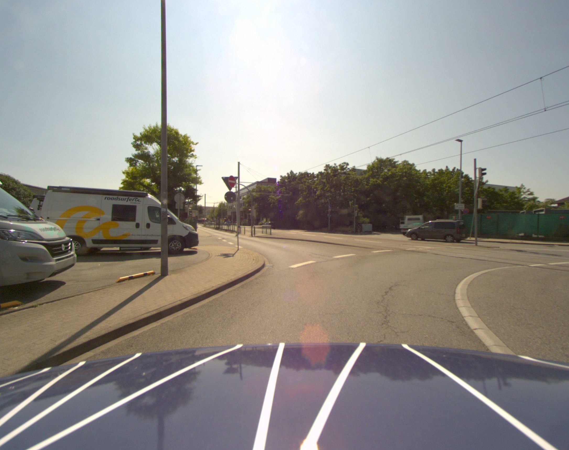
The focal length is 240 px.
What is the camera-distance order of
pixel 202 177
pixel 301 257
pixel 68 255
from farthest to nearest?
pixel 202 177 > pixel 301 257 > pixel 68 255

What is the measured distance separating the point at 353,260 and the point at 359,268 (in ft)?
5.23

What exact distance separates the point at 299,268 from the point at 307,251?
16.3ft

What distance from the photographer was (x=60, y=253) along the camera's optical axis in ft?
16.0

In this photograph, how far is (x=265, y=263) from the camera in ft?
31.7

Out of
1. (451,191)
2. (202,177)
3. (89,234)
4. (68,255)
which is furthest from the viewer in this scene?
(451,191)

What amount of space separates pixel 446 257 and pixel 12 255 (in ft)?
48.1

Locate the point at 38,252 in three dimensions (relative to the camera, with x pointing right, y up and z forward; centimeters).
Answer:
(-440, -50, 425)

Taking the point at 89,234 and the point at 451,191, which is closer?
the point at 89,234

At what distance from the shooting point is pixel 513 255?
1200 cm

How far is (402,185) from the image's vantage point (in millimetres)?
39145

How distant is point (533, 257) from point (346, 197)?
1023 inches

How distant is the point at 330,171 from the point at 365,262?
1267 inches

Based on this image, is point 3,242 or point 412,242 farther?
point 412,242

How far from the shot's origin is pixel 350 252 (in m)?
13.6

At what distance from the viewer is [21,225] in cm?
471

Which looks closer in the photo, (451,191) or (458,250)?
(458,250)

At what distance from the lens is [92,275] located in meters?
6.47

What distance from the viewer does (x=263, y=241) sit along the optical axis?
67.6 ft

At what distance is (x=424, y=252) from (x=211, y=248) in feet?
40.5

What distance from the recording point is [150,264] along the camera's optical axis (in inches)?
324

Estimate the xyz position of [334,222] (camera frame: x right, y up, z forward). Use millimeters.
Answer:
(8304, 396, 39494)

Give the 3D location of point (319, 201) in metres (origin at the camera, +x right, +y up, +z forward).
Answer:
(5.87, 4.05, 40.64)
